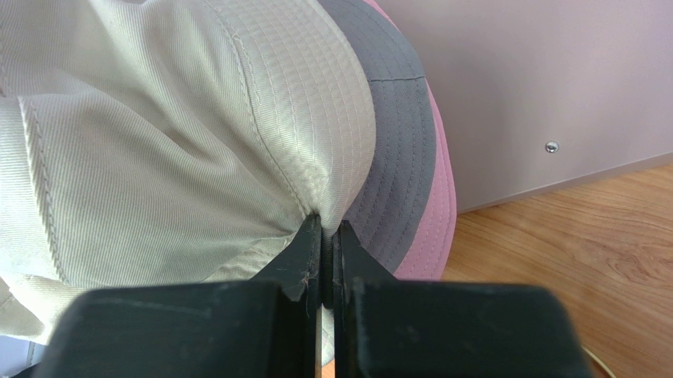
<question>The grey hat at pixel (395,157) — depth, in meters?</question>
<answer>Looks like 0.152 m.</answer>
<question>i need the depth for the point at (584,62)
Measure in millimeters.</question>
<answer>Roughly 232 mm from the viewpoint.</answer>
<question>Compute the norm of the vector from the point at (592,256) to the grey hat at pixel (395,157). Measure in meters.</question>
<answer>Best guess: 0.195 m.</answer>
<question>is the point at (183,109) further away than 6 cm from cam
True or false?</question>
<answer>true</answer>
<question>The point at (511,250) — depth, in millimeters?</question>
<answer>Approximately 268 mm.</answer>
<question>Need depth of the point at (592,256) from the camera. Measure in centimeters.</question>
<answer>24.2 cm, roughly.</answer>
